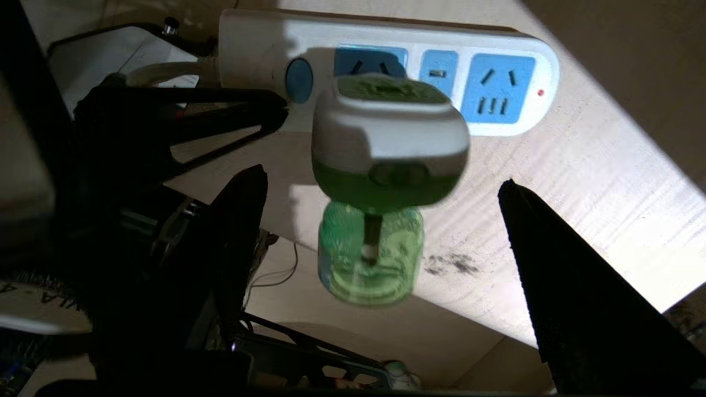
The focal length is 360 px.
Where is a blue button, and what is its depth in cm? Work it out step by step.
Position in the image: (300, 76)
Opposite edges: (297, 102), (301, 58)
Apparent span = sqrt((301 - 297)^2 + (102 - 58)^2) = 44 px
Physical span: about 2.0 cm
Distance from the camera = focal length * physical span / apparent span = 360 * 2.0 / 44 = 16.4 cm
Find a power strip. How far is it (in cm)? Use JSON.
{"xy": [285, 51], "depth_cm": 16.2}
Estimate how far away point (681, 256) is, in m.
0.324
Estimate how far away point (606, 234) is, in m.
0.296
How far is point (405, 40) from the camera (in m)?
0.167
